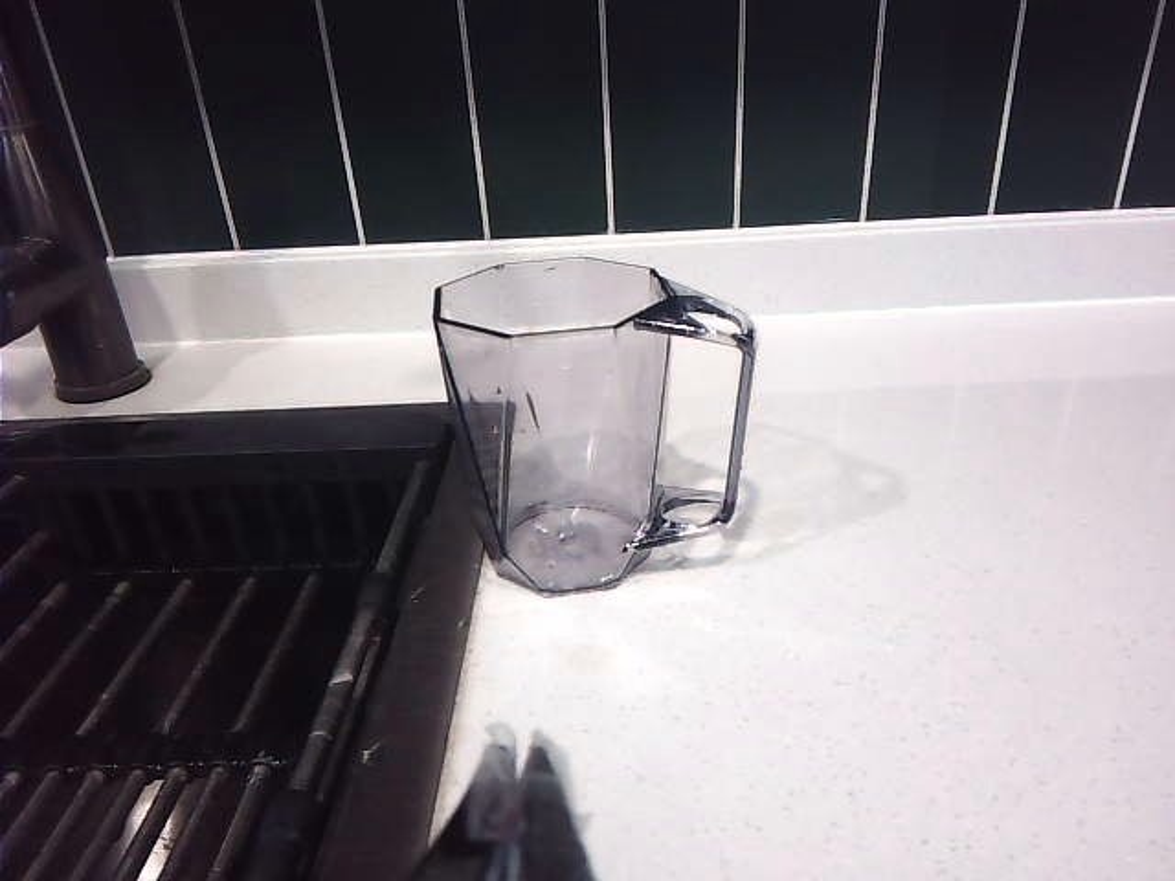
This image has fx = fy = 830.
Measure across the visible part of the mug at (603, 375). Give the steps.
True size ≈ 11.3 cm
Opposite edges: (582, 260), (638, 565)
Size in pixels = √((638 - 582)² + (565 - 260)²) = 310 px
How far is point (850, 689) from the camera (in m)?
0.252
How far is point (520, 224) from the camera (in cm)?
51.6
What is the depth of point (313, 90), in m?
0.480
